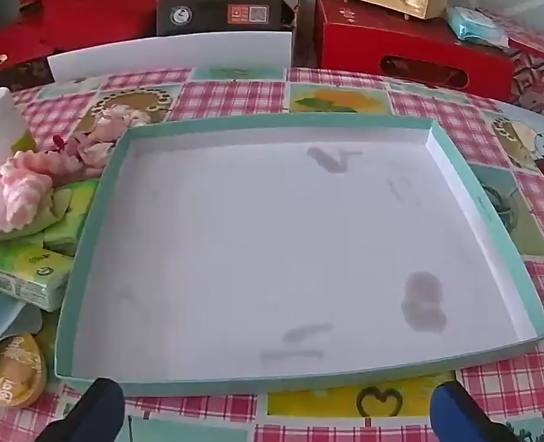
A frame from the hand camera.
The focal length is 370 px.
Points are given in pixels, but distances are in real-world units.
Between the point at [68, 104] and the point at [244, 84], the distance is 0.229 meters.
Between the point at [64, 312] and the point at [434, 142], the greater distance from the camera belongs to the point at [434, 142].
The distance of the point at [480, 119] from the point at [64, 312] is about 0.462 meters.
From where the picture was taken, the point at [189, 354] is about 0.197 meters away.
The range from the camera to the point at [480, 119] is 0.389 meters.
Between the point at [19, 234] and the point at [189, 354], the distance is 0.156 meters.
In the depth comparison of the point at [68, 104] and the point at [19, 234], the closer one is the point at [19, 234].
